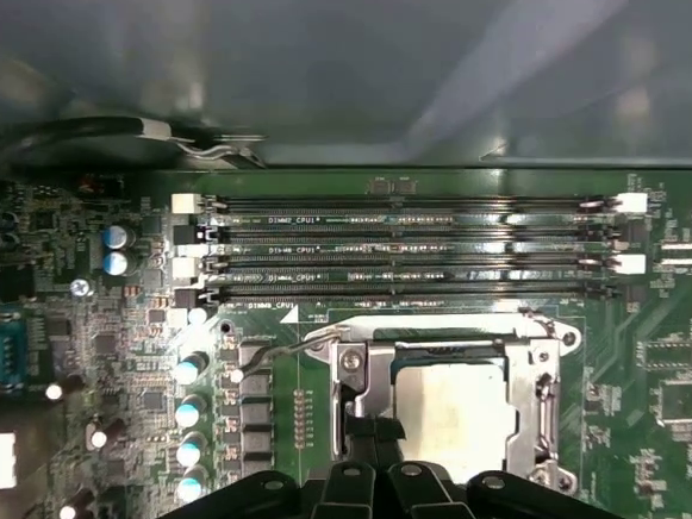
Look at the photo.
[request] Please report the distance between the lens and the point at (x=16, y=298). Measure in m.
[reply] The depth is 0.16 m.
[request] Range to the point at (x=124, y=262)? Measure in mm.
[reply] Around 160 mm.
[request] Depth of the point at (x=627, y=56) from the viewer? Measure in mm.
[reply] That's 74 mm.
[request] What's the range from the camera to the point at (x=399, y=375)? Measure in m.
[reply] Roughly 0.17 m.
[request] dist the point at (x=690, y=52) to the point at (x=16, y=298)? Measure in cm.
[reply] 19 cm or so.
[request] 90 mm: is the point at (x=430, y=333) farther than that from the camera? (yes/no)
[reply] Yes
